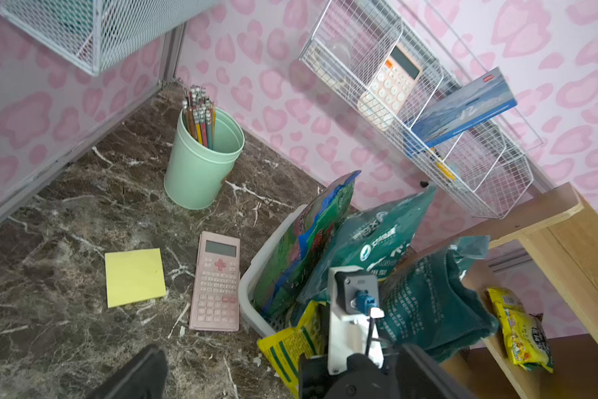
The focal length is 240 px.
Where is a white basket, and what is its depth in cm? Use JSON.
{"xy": [93, 32], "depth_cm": 21.8}
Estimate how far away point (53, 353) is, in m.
0.298
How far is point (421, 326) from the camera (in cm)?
29.7
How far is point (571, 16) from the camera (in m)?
0.440
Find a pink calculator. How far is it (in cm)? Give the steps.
Location: (214, 295)
Endpoints: (213, 330), (217, 234)
Span in the image = √((217 - 213)² + (330 - 234)²) = 96 px
Actual span ≈ 16.0 cm
Distance from the camera = focal length · actual span / span in the image = 240 · 16.0 / 96 = 40.0 cm
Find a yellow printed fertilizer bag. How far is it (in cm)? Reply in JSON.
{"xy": [300, 340], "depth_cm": 28.8}
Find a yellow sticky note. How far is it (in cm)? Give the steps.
Location: (134, 268)
Endpoints: (132, 250), (137, 301)
Span in the image = √((137 - 132)² + (301 - 250)²) = 51 px
Actual span ≈ 7.4 cm
Distance from the camera = focal length · actual span / span in the image = 240 · 7.4 / 51 = 34.8 cm
